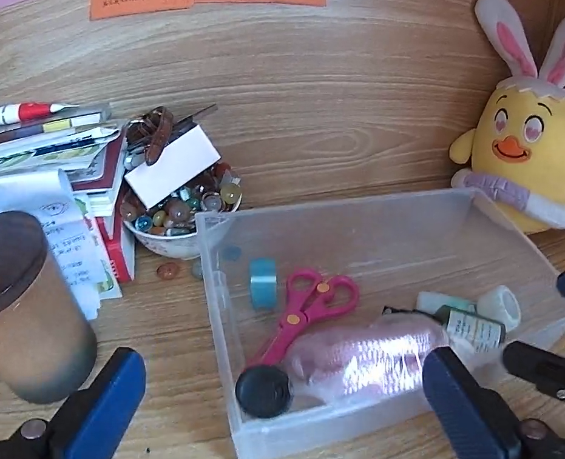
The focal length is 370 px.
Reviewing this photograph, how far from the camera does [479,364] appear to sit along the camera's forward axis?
178mm

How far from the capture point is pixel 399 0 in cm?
31.3

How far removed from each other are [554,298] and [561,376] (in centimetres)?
14.4

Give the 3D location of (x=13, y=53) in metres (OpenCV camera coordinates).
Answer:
(-0.235, -0.160, 0.238)

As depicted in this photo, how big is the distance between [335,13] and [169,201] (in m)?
0.231

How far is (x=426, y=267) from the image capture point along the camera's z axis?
0.338 m

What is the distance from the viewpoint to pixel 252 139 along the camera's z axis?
37.0 centimetres

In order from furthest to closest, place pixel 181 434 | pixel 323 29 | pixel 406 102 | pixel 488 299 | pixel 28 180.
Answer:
pixel 406 102, pixel 323 29, pixel 488 299, pixel 181 434, pixel 28 180

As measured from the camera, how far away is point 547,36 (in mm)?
358

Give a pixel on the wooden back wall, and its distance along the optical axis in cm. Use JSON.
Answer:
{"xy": [314, 88], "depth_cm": 35.4}

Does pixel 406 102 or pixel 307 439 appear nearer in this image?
pixel 307 439

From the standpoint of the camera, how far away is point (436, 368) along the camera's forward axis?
0.098m

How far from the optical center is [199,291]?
310 mm

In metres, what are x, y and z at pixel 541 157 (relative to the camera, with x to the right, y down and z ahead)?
(0.264, -0.077, 0.311)

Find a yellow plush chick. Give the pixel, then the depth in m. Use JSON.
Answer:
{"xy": [530, 162], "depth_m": 0.319}

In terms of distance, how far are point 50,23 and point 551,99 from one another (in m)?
0.487

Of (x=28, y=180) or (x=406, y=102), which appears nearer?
(x=28, y=180)

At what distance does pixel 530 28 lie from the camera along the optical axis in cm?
35.1

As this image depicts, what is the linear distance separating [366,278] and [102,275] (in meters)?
0.227
